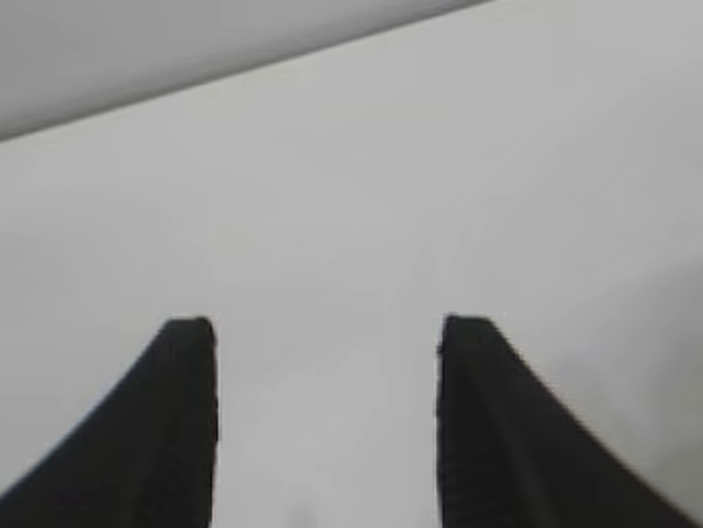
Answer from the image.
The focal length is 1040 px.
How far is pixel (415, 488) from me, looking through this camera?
31.3 centimetres
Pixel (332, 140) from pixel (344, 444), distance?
10.5 centimetres
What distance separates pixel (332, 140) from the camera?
36.0 centimetres
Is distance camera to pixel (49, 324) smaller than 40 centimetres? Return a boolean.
True
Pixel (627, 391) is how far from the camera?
32.4 centimetres
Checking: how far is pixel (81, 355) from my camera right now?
32.7 centimetres
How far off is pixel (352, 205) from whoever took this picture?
35.0 centimetres
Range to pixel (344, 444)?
31.7 centimetres
